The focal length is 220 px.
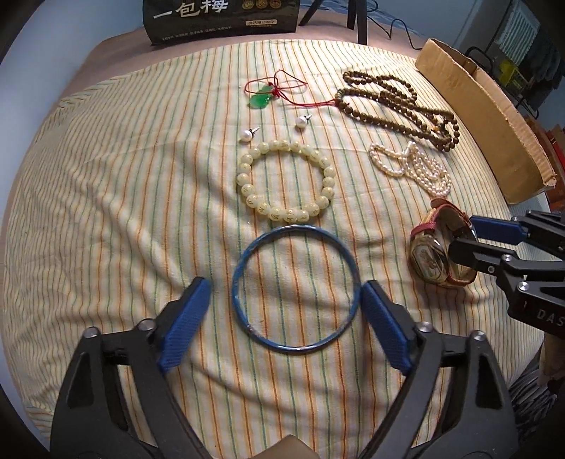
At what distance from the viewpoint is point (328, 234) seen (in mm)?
123

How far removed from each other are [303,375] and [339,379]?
0.068 feet

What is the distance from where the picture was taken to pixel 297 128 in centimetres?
15.0

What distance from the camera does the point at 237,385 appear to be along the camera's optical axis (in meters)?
0.090

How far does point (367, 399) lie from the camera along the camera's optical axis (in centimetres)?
8.8

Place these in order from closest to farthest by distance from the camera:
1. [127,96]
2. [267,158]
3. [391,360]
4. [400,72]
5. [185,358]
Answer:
[391,360] < [185,358] < [267,158] < [127,96] < [400,72]

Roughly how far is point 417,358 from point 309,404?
2.73 inches

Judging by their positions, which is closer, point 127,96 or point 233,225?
point 233,225

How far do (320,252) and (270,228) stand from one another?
0.101ft

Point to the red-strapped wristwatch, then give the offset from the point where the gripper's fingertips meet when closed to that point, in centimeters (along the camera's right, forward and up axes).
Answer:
(440,252), offset (9.0, -3.1, 1.8)

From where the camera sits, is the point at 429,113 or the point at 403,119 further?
the point at 403,119

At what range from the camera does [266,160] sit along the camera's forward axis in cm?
13.8

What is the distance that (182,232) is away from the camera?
11.7cm

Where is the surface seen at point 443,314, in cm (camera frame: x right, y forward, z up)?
(10.8, 10.7, -6.2)

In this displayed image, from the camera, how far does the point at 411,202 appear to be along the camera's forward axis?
13.5cm

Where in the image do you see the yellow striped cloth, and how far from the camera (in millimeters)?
[106, 212], 114 millimeters

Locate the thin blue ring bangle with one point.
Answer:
(296, 288)

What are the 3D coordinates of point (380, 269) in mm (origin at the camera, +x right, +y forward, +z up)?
(58, 119, -28)

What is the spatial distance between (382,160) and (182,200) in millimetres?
142

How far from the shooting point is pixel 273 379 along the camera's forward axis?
93 millimetres
